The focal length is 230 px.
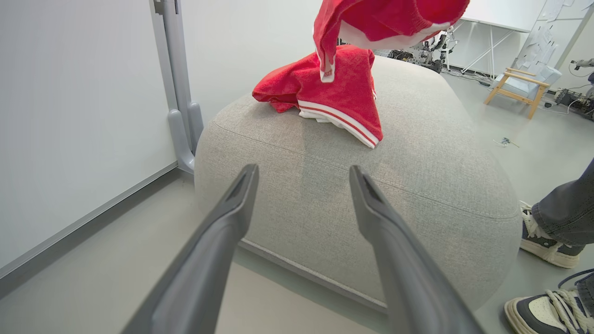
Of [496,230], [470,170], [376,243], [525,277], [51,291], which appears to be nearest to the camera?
[376,243]

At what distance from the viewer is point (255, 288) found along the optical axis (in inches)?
19.00

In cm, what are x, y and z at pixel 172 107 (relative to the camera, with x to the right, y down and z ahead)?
(-33.7, -14.0, 60.6)

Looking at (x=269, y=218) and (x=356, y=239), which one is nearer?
(x=356, y=239)

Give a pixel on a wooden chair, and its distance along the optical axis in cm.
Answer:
(515,85), 261.3 cm

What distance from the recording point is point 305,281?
1.670 ft

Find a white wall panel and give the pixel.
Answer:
(69, 116)

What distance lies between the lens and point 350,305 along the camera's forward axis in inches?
18.98

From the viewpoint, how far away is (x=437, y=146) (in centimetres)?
36.0

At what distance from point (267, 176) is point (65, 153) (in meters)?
0.402

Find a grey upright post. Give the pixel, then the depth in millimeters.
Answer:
(178, 92), 611 millimeters

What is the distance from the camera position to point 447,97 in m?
0.588

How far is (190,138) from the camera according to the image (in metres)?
0.694

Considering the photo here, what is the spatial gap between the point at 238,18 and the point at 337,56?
0.535 meters

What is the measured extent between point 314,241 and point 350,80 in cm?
25.5

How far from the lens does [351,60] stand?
12.96 inches

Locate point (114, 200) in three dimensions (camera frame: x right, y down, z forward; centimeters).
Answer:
(-44.4, 10.1, 53.7)

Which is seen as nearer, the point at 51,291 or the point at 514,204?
the point at 514,204

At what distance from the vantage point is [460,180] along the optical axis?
0.313m

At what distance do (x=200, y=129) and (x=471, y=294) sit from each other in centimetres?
73.8
